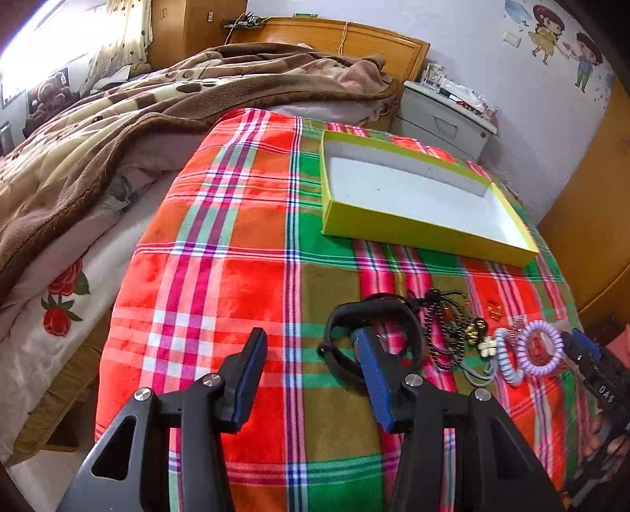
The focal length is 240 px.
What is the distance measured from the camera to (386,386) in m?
0.075

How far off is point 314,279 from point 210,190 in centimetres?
13.1

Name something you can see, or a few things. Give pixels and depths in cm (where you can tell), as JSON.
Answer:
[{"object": "black bracelet", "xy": [336, 353]}, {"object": "empty yellow-green box", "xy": [417, 225], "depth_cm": 17.6}, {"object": "brown blanket", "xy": [117, 118]}, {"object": "blue coil tie", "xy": [506, 360]}, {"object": "purple coil tie", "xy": [539, 349]}]

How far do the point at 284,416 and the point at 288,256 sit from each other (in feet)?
0.344

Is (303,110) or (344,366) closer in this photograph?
(344,366)

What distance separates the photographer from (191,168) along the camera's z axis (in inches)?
8.65

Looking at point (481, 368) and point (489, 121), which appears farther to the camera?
point (489, 121)

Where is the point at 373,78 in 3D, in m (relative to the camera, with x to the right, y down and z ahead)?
(0.230, -0.716, 0.668)

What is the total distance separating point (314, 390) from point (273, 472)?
0.052 metres

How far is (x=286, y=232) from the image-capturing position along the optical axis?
18.5 centimetres

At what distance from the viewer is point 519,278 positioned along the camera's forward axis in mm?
213

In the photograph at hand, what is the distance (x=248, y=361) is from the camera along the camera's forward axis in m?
0.090

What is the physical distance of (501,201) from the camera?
10.49 inches

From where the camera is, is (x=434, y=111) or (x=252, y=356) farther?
(x=434, y=111)

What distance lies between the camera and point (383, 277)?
0.175 m

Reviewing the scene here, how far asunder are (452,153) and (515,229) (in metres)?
0.710

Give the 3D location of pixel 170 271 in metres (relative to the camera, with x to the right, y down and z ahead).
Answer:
(-0.096, 0.000, 0.146)

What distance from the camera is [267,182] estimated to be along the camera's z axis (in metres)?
0.220
